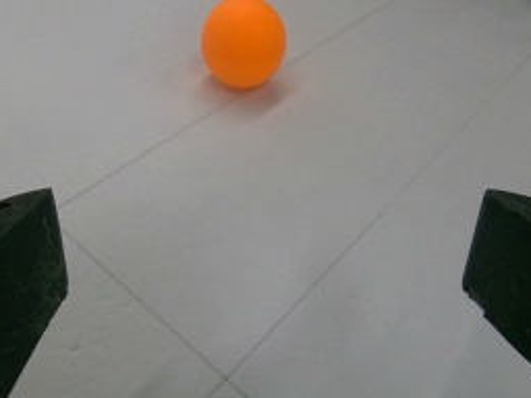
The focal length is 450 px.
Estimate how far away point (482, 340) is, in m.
0.146
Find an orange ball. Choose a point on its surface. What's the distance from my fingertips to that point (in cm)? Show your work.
Where the fingertips would meet: at (256, 229), depth: about 10.8 cm
Orange ball: at (243, 30), depth: about 19.6 cm
Ahead = object depth - fingertip depth = 19.6 - 10.8 = 8.8 cm
Right of the fingertips: about -0.1 cm
Down from the fingertips: about -9.1 cm
Distance = sqrt(ahead^2 + right^2 + down^2) = sqrt(8.8^2 + (-0.1)^2 + (-9.1)^2) = 12.7 cm
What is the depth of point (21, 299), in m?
0.077
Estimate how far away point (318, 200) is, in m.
0.181
